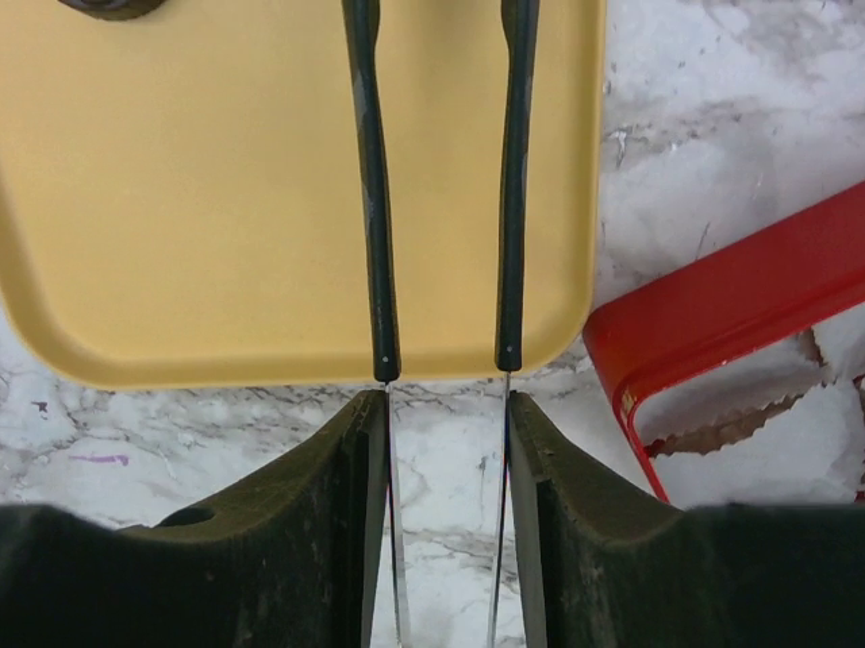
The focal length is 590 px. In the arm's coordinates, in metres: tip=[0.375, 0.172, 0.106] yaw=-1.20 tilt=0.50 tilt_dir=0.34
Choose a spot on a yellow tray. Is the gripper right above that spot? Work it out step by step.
Yellow tray: pixel (147, 141)
Spot straight below the gripper: (452, 296)
Gap right in the image ≈ -0.106 m
Gap up in the image ≈ 0.061 m
Image right, in the arm's axes = (cos(yaw), sin(yaw)) = (cos(-1.20), sin(-1.20)) = (0.362, -0.932)
Image up, in the arm's axes = (-sin(yaw), cos(yaw)) = (0.932, 0.362)
Move = gap right × image right + gap up × image up = -0.106 × (0.362, -0.932) + 0.061 × (0.932, 0.362) = (0.018, 0.121) m
Target = tip + move = (0.375, 0.172) + (0.018, 0.121) = (0.393, 0.293) m
Length of the move = √(0.018² + 0.121²) = 0.122 m
Lined up (within 0.02 m)? 0.122 ≥ 0.02, so no
